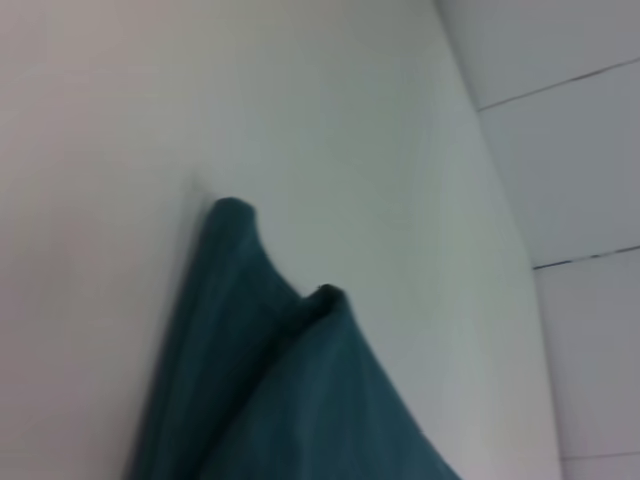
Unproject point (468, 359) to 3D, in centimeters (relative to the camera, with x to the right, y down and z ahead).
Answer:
(14.3, 10.6, 56.4)

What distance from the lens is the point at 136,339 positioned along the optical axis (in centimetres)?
18.9

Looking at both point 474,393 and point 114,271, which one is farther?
point 474,393

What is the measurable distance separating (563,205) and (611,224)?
0.093m

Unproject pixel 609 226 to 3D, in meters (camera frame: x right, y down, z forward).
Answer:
(0.520, -0.032, 1.081)

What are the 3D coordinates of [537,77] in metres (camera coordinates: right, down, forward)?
(0.332, -0.249, 0.914)

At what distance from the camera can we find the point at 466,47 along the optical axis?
89.4cm

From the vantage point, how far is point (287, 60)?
34.9 centimetres

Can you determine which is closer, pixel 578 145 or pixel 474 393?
pixel 474 393

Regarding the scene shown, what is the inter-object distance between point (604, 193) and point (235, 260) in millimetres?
958

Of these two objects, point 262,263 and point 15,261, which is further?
point 262,263

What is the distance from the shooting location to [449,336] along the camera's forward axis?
1.721 ft

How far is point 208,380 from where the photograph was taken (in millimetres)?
211

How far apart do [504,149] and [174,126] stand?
2.823ft

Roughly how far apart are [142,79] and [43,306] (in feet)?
0.323

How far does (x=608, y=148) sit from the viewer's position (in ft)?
3.202

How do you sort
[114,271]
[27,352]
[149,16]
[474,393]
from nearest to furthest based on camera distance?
1. [27,352]
2. [114,271]
3. [149,16]
4. [474,393]

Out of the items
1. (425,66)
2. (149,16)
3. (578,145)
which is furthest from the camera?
(578,145)

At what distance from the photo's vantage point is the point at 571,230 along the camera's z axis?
3.617ft

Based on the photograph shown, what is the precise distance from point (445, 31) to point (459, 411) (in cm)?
58.1

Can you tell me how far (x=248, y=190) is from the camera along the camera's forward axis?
0.273 metres

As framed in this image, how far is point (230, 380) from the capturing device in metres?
0.221

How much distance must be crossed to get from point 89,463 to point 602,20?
2.930ft
